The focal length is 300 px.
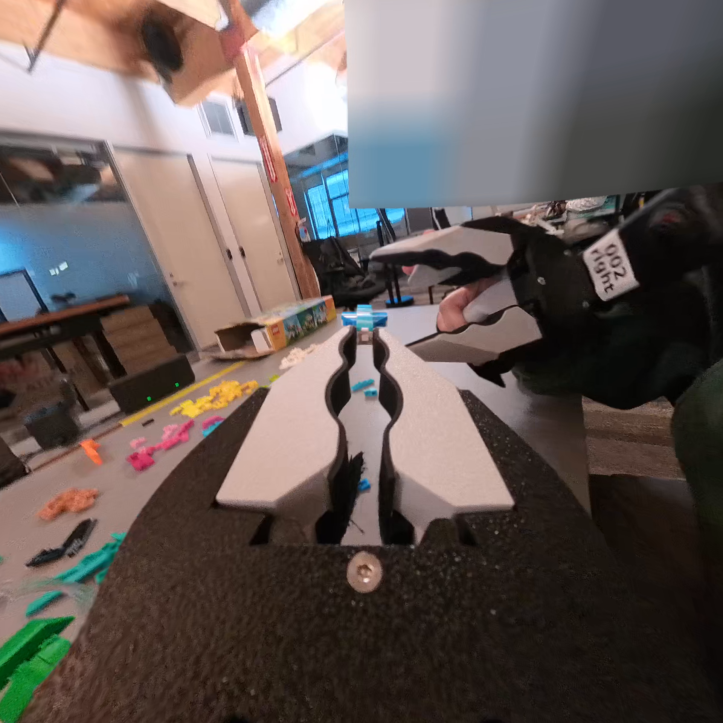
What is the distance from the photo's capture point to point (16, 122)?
8.799 feet

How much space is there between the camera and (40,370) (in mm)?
2939

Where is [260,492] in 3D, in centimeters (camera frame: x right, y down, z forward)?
(-2.2, 2.8, 6.5)

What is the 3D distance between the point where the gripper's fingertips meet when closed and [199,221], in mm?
4913

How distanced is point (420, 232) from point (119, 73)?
3.774m

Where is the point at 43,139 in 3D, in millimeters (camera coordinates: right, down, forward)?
(-3011, -2108, 2876)

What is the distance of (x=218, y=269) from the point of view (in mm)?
4371

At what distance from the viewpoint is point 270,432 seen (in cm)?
8.0

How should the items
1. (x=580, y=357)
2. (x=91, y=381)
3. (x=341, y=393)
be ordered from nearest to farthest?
(x=341, y=393) < (x=580, y=357) < (x=91, y=381)

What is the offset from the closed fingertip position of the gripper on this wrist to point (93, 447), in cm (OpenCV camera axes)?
(-35.5, 12.8, 24.9)

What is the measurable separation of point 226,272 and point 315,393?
4.986 metres

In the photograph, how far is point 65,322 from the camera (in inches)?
54.01

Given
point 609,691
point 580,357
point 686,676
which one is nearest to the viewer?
point 609,691

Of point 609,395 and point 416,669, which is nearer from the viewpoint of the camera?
point 416,669

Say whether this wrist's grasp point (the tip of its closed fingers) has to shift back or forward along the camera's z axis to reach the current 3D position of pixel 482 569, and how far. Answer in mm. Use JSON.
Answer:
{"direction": "back", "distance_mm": 102}

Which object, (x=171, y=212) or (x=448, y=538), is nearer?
(x=448, y=538)

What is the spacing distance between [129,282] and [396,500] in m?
4.430

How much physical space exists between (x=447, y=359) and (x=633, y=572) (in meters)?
0.229

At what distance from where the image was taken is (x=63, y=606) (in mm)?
201

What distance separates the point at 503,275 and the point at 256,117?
13.871ft

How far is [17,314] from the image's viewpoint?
1824 millimetres

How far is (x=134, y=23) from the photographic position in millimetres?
3177

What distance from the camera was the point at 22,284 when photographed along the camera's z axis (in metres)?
1.799

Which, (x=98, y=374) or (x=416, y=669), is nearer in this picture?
(x=416, y=669)

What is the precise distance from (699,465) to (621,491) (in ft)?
0.414

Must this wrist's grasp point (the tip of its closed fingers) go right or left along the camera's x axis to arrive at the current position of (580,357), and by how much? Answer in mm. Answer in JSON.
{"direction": "right", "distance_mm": 178}

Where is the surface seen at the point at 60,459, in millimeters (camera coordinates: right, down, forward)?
(-408, 133, 411)
